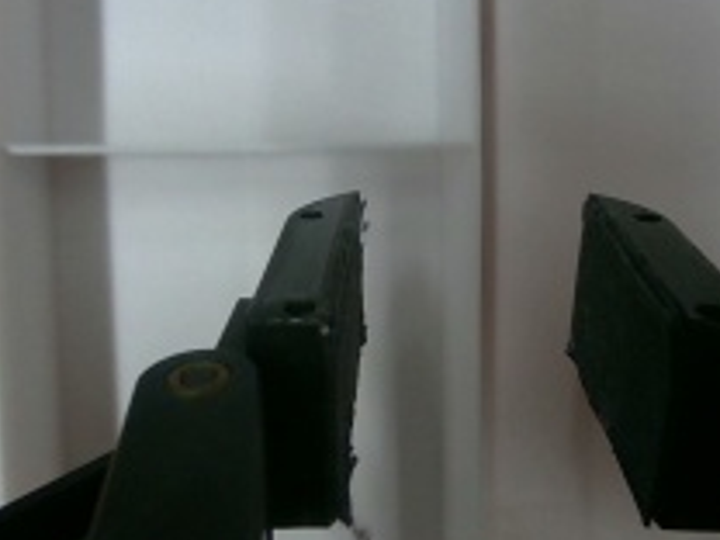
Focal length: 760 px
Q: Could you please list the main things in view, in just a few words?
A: Black gripper jaws, pale shelf-like structure
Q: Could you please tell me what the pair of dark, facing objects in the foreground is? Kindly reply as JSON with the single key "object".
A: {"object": "gripper fingers"}
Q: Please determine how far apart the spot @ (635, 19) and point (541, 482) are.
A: Looks like 0.099m.
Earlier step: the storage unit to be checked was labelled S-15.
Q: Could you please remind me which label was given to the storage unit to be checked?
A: The storage unit to be checked was labelled S-15.
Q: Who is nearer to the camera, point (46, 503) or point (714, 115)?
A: It looks like point (46, 503) is nearer.
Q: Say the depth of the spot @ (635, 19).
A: 0.151m or so.
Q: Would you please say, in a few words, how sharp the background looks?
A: Soft and blurry
